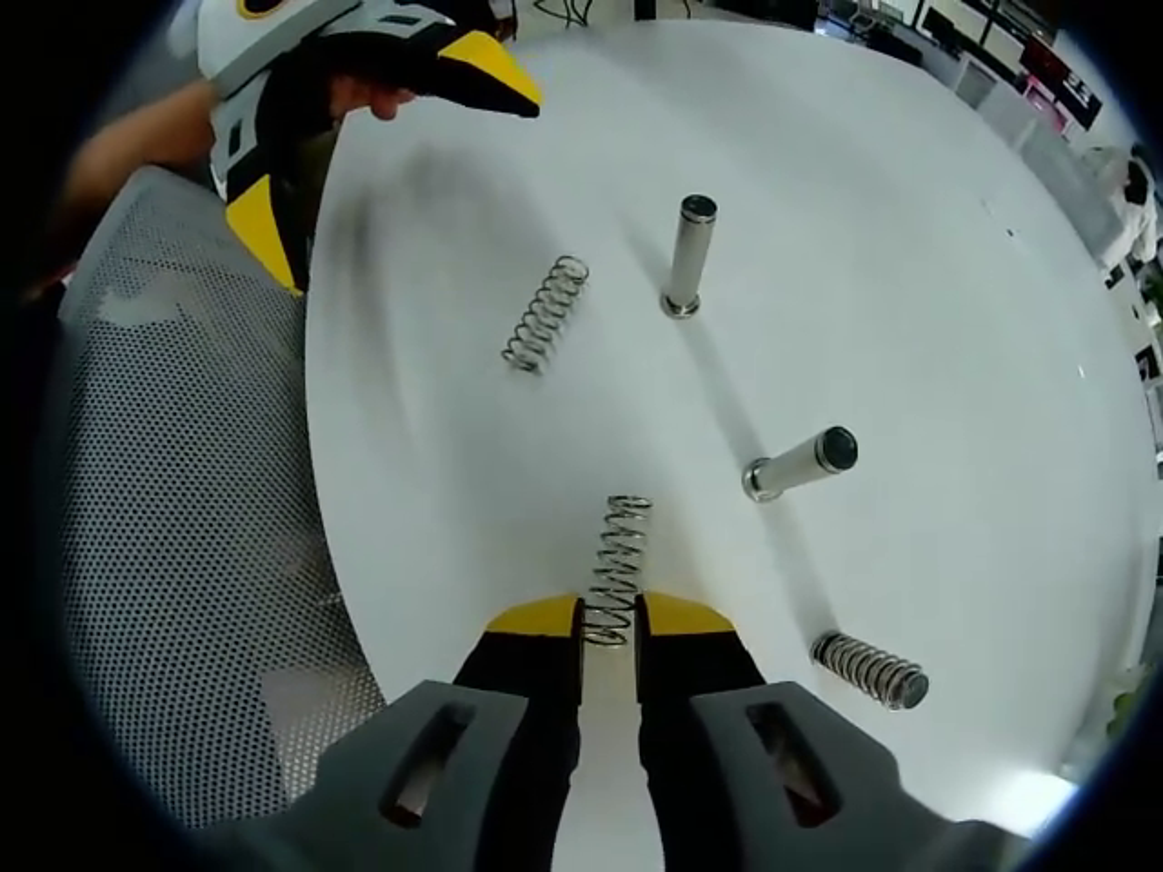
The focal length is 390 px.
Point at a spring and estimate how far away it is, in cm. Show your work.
Position in the image: (618, 567)
Edges: (595, 567), (640, 575)
Size in pixels = √((640 - 595)² + (575 - 567)²) = 46 px
Real size ≈ 1.6 cm
Depth = focal length · real size / size in pixels = 390 · 1.6 / 46 = 13.6 cm
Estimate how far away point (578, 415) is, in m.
0.146
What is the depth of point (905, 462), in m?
0.130
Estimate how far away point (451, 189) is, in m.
0.193
